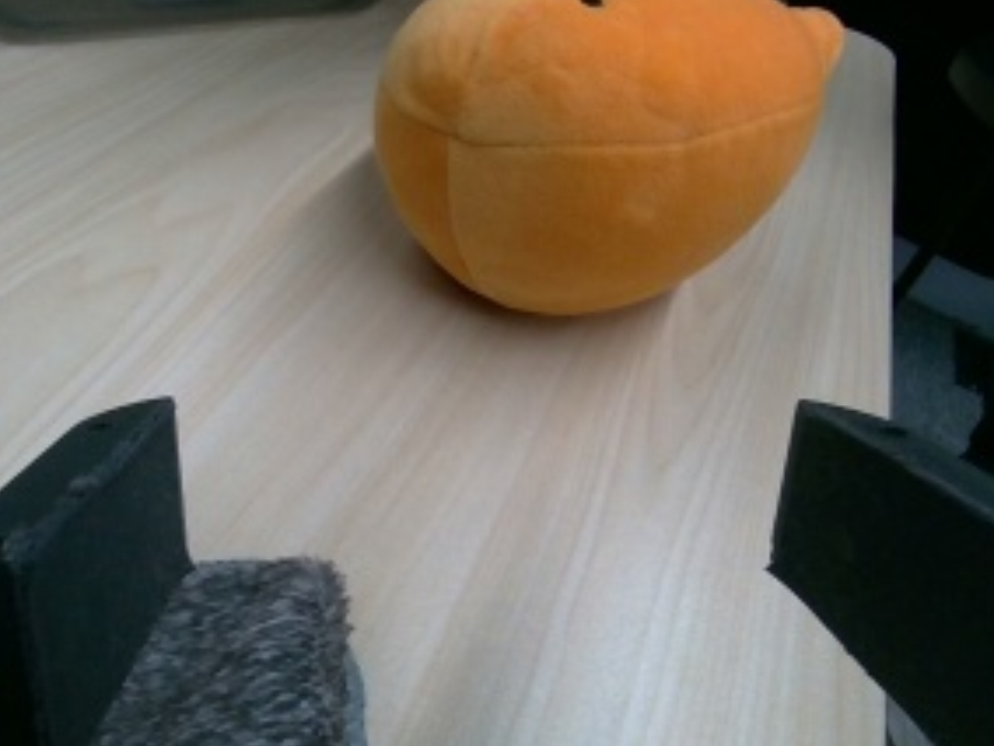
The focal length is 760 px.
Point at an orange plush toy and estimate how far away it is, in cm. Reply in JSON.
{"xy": [600, 99], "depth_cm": 18.4}
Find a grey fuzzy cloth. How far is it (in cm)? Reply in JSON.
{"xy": [229, 730], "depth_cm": 13.1}
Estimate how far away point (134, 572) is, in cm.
8.4
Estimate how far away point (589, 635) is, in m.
0.185
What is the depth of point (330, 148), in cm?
30.3
